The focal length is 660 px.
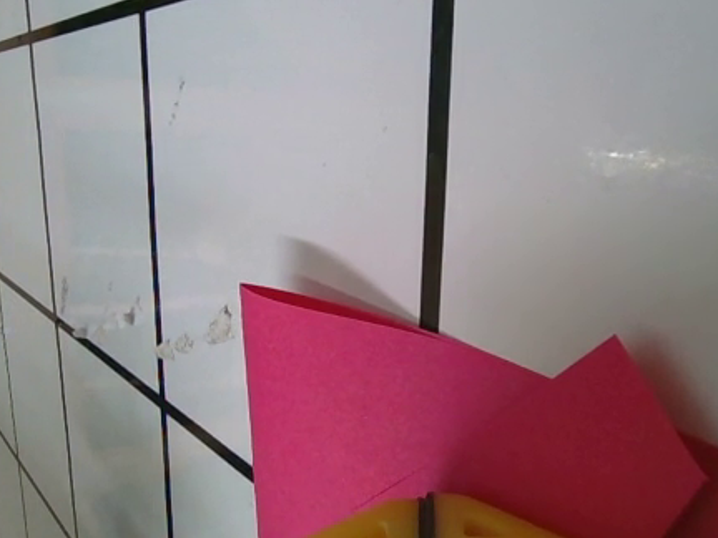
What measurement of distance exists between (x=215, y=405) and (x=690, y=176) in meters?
0.120

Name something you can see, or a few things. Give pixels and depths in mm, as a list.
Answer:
- paper (431, 419): 93 mm

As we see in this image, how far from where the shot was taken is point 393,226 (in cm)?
9.7

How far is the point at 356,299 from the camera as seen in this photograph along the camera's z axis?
0.348ft

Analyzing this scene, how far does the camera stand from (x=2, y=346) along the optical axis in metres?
0.345

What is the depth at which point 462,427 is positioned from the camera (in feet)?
0.290

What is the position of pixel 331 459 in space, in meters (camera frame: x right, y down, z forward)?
(-0.005, 0.032, 0.111)

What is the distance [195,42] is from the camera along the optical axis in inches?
5.51

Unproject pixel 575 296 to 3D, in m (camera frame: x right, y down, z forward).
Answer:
(0.025, 0.003, 0.073)

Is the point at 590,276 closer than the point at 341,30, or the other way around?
the point at 590,276

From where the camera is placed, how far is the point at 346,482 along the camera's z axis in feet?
0.358

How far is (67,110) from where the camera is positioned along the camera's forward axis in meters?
0.213

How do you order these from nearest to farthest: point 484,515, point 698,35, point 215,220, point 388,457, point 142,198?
1. point 698,35
2. point 484,515
3. point 388,457
4. point 215,220
5. point 142,198

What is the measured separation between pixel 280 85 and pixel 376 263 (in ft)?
0.125

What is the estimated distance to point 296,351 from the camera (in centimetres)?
11.3

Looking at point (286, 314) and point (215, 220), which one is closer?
point (286, 314)

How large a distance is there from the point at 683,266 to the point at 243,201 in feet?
0.291

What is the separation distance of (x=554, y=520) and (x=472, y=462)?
0.014 metres
